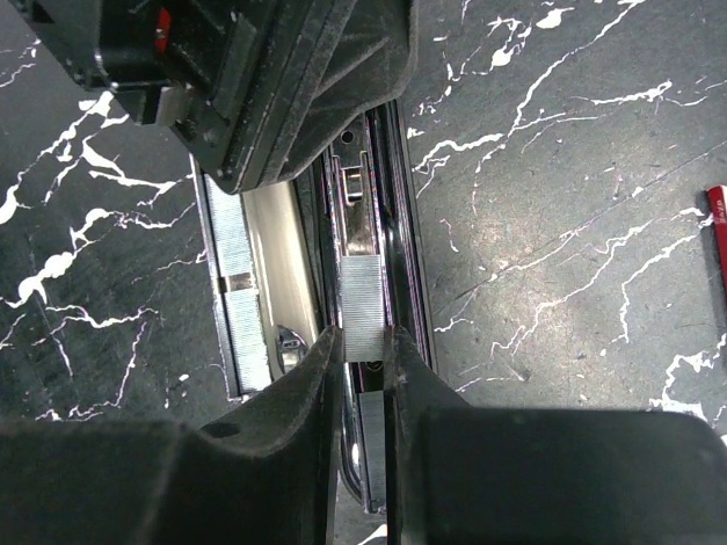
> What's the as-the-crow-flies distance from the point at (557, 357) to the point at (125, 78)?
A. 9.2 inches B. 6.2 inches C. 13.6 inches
B.
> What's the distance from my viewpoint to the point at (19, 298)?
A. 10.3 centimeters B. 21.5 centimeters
B.
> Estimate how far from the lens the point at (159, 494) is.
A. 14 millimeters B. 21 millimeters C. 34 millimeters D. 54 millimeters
C.
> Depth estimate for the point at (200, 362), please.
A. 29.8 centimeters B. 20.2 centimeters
B.
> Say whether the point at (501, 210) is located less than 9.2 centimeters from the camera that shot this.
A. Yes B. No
B.
